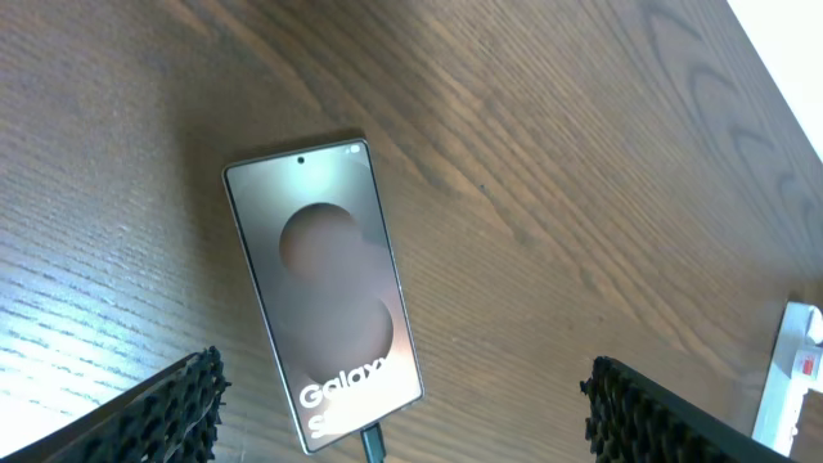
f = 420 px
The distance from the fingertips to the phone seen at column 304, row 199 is 14.3 centimetres.
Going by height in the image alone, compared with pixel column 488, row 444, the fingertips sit higher.
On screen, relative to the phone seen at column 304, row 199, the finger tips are lower.
